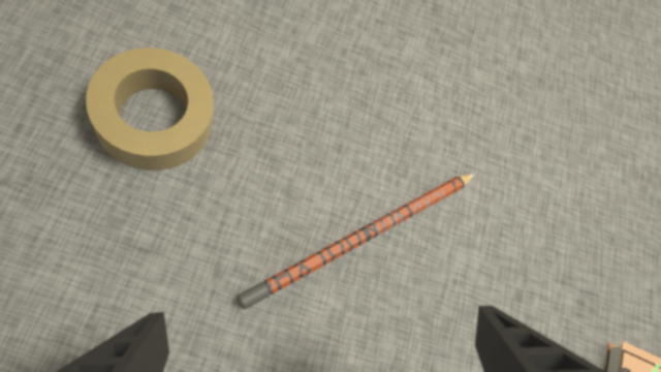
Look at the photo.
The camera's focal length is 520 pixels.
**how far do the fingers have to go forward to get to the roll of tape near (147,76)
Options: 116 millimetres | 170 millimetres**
116 millimetres

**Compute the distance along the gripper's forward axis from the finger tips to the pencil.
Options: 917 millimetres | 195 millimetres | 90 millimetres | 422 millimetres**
90 millimetres

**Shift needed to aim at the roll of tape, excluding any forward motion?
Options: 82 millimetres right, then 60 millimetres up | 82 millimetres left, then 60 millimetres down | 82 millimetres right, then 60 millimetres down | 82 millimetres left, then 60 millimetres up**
82 millimetres left, then 60 millimetres up

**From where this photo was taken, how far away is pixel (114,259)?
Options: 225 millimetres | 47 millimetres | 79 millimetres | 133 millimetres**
225 millimetres

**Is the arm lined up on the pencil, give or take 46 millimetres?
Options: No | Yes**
Yes

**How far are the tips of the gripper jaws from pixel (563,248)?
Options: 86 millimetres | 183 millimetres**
183 millimetres

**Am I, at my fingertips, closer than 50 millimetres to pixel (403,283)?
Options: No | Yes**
No

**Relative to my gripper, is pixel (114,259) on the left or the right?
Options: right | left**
left

